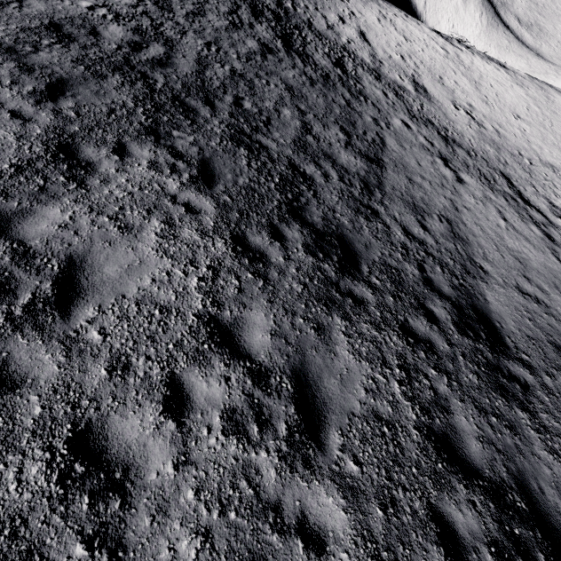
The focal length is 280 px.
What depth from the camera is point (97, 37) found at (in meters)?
8.98

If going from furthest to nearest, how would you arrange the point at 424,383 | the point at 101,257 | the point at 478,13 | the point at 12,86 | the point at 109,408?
the point at 478,13 → the point at 12,86 → the point at 424,383 → the point at 101,257 → the point at 109,408

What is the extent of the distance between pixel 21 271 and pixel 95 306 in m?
1.22

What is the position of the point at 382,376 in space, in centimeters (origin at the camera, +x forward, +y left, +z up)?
(520, -186, -177)

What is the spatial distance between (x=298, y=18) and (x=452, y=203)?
16152 millimetres

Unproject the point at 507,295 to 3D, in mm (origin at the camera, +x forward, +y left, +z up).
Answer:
(8696, -6962, -450)

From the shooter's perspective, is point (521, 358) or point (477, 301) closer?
point (521, 358)

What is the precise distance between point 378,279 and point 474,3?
117m

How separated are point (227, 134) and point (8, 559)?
9298 mm

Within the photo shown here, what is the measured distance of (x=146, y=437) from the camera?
3507 millimetres

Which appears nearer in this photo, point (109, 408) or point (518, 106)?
point (109, 408)

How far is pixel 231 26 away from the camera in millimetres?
13735

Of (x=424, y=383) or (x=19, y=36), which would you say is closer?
(x=424, y=383)

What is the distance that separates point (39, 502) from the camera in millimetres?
2881

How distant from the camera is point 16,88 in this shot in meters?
6.52

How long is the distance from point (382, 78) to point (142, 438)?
75.0ft

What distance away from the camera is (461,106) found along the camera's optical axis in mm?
20755

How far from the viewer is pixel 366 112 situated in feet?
48.5

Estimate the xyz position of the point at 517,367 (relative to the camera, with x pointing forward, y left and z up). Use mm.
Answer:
(6623, -5552, -2044)

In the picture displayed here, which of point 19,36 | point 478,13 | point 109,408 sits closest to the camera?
point 109,408

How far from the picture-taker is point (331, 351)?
17.1 ft

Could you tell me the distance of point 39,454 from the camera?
3102 mm

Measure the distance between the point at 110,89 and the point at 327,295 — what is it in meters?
8.13
